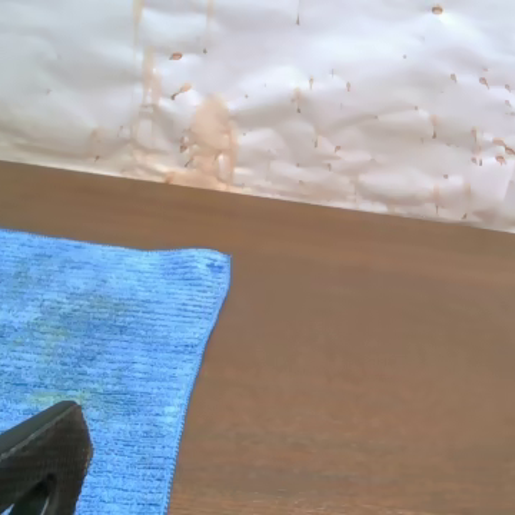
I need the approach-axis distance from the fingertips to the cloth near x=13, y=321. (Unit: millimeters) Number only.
202

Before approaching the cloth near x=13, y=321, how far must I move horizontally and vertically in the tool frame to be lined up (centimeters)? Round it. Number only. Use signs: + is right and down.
(-23, 12)

